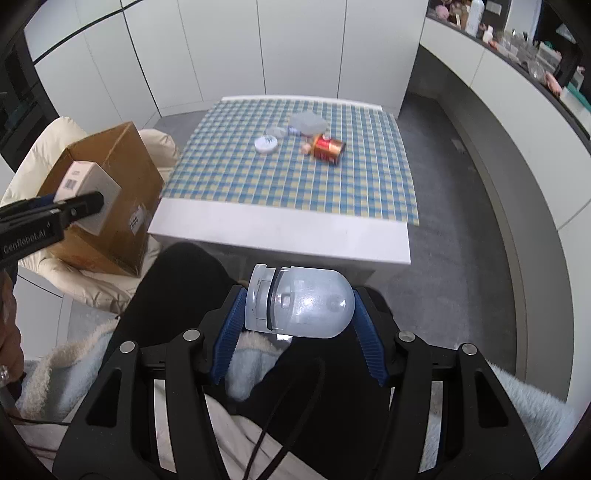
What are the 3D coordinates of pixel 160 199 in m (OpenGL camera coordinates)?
(-0.321, 0.080, -0.466)

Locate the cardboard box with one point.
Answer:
(118,177)

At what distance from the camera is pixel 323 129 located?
0.54 m

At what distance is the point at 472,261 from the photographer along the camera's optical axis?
2.769ft

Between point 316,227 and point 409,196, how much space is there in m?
0.23

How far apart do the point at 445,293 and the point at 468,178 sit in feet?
2.62

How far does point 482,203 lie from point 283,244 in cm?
128.0

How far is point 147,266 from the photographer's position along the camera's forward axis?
1.470 feet

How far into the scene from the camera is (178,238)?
419mm

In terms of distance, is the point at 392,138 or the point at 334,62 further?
the point at 334,62

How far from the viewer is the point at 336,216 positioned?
0.43m

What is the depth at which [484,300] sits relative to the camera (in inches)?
29.59

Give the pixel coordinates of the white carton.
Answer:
(87,185)

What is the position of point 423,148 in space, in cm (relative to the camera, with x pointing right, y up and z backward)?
(79.2, 52.9, -118.8)

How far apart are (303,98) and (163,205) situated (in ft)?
1.72

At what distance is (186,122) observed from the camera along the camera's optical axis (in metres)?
1.34

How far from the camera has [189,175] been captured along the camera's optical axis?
490 millimetres

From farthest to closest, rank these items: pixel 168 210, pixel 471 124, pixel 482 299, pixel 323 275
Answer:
1. pixel 471 124
2. pixel 482 299
3. pixel 168 210
4. pixel 323 275

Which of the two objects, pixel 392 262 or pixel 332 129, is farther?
pixel 332 129
